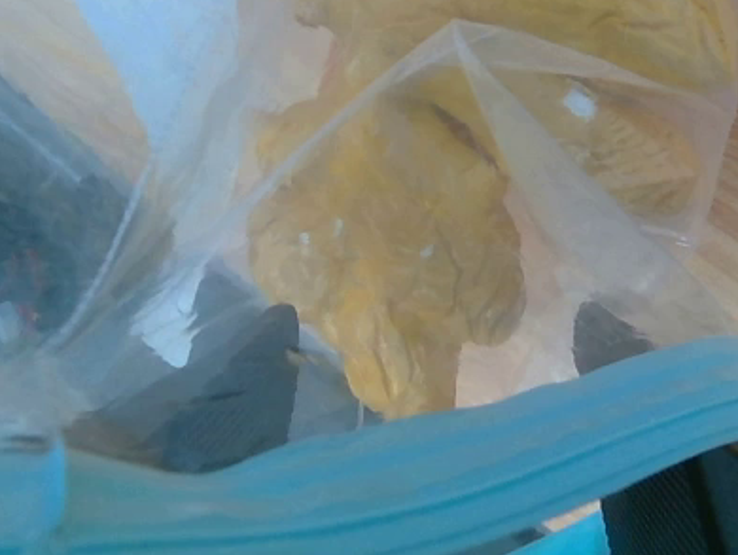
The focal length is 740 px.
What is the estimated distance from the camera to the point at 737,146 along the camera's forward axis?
0.181m

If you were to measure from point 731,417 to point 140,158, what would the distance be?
0.930 feet

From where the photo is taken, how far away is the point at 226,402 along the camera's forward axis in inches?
4.10

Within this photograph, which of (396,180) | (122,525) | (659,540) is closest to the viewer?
(122,525)

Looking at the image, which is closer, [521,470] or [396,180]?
[521,470]

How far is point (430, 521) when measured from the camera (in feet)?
0.248

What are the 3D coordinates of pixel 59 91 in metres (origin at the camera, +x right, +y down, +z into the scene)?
(-0.140, -0.085, 0.342)

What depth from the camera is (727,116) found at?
17.7cm

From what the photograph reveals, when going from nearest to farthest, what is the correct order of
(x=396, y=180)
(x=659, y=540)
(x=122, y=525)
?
(x=122, y=525), (x=659, y=540), (x=396, y=180)

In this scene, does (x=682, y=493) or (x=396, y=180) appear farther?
(x=396, y=180)

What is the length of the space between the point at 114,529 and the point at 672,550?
0.063m

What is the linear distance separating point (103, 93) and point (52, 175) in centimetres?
5.4

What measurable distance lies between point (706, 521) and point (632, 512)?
3.1cm

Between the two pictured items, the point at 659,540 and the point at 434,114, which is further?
the point at 434,114

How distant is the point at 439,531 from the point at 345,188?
9.0cm

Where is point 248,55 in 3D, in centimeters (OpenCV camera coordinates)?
(-4.4, -8.1, 26.8)

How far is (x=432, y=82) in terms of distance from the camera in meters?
0.156

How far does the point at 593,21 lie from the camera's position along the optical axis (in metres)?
0.158

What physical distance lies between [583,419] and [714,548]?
0.73 inches

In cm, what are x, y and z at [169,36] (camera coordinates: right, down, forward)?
(-7.8, -9.4, 29.0)

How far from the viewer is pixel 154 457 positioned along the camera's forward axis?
0.082 metres

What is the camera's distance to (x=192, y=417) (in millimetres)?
94

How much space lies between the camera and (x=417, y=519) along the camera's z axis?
76 millimetres
